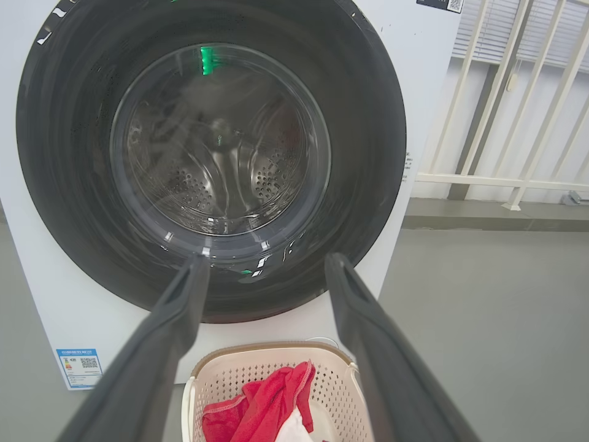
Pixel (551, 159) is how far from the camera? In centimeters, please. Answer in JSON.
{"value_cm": 152.2}
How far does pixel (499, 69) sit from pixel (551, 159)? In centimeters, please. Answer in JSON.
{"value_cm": 56.9}
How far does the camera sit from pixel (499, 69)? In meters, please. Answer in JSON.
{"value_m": 1.291}
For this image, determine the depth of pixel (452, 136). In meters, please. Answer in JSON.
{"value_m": 1.516}
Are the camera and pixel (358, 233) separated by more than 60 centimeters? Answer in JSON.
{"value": false}
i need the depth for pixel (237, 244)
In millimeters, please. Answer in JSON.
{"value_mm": 483}
